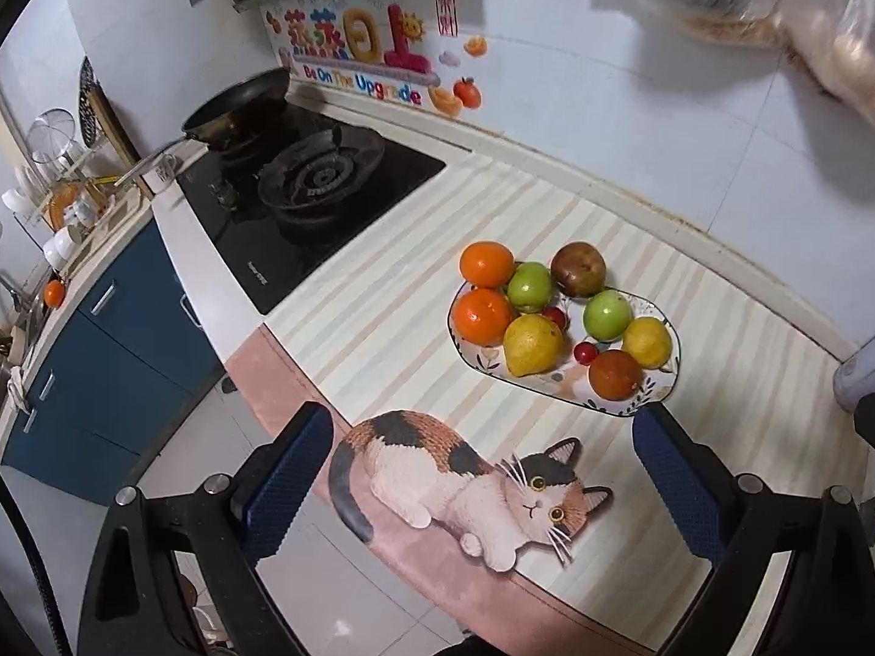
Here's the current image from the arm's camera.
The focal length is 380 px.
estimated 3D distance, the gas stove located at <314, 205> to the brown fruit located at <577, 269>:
44.2 cm.
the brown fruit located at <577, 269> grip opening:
5.9 cm.
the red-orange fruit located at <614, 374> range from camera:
34.8 cm.
